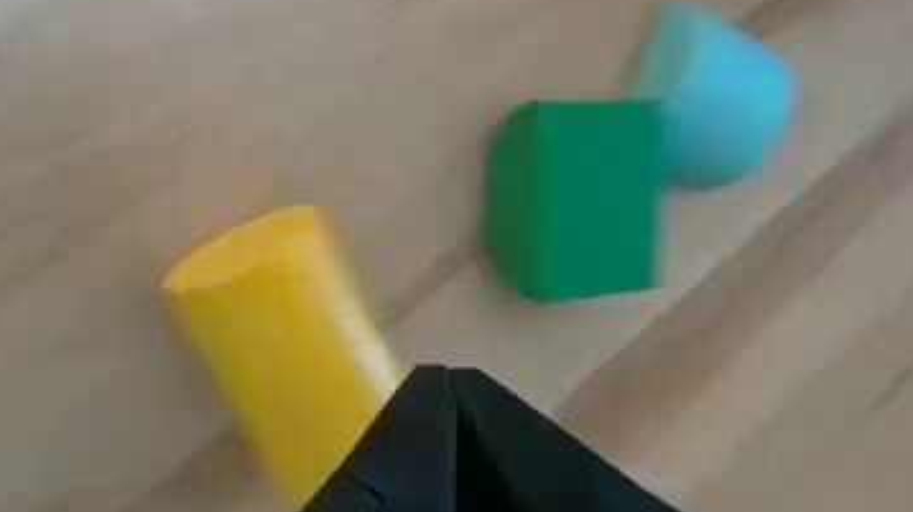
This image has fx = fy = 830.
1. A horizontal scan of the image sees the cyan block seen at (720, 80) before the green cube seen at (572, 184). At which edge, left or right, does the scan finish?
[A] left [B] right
A
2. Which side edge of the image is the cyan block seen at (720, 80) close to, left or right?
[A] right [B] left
A
